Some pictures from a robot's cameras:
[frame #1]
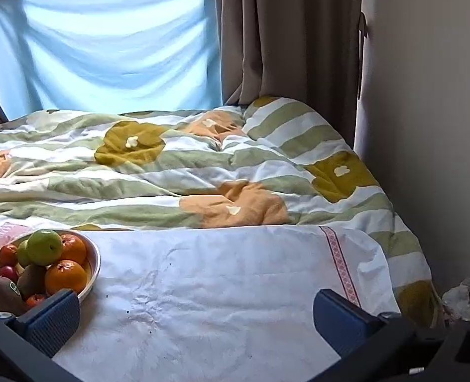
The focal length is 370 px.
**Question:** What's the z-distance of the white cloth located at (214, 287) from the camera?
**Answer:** 52.5 centimeters from the camera.

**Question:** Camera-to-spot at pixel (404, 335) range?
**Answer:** It's 8.0 centimeters away.

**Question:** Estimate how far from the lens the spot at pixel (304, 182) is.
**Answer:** I'd say 106.1 centimeters.

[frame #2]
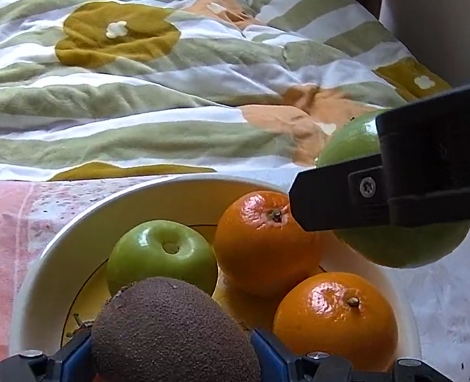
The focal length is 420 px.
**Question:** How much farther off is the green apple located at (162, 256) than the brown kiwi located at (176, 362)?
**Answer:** 7.3 centimeters, approximately.

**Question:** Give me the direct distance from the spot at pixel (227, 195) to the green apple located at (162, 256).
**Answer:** It's about 8.1 centimeters.

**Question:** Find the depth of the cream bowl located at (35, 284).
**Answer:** Depth: 18.3 centimeters.

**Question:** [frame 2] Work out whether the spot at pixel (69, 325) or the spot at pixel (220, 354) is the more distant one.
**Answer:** The spot at pixel (69, 325) is the more distant one.

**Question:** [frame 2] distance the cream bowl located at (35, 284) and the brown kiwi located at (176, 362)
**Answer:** ~10.9 centimeters

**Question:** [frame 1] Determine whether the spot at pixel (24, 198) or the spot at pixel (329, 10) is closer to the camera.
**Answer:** The spot at pixel (24, 198) sits closer.

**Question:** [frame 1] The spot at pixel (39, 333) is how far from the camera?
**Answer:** Estimated at 9.3 centimeters.

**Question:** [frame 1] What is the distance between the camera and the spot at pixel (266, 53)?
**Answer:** Maybe 136.9 centimeters.

